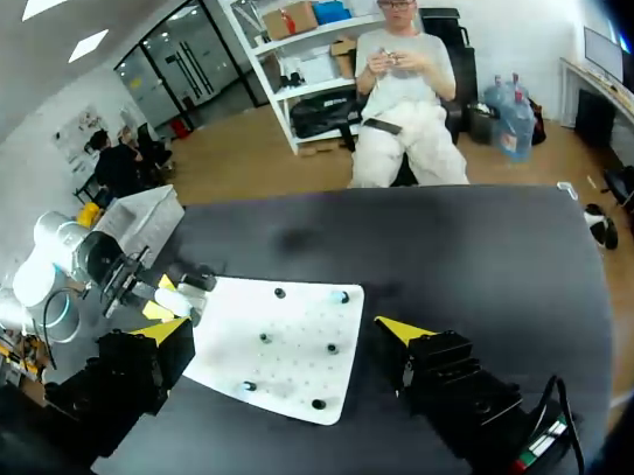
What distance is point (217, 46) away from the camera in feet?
8.822

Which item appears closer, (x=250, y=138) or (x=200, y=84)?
(x=250, y=138)

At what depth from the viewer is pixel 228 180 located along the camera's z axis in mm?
2165

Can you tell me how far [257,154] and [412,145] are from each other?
1.775 meters

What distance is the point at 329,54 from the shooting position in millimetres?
1337

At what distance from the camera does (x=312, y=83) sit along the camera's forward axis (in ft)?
5.072

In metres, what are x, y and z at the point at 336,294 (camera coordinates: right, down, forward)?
(0.024, 0.066, 0.282)

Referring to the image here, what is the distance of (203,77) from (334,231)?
4.270m

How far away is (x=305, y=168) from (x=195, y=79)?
123.66 inches

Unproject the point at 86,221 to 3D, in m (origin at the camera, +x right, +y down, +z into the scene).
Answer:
(-2.666, -0.192, 1.950)

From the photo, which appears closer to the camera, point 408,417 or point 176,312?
point 408,417

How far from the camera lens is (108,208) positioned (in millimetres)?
2356

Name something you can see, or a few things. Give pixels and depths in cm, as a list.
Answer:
- board [317, 367]: 23.4 cm

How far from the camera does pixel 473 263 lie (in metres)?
0.257

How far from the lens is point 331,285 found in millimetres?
296

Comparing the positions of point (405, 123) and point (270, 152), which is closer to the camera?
point (405, 123)

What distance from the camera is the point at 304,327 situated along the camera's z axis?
26.9 cm

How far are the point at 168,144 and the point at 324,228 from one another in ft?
15.370
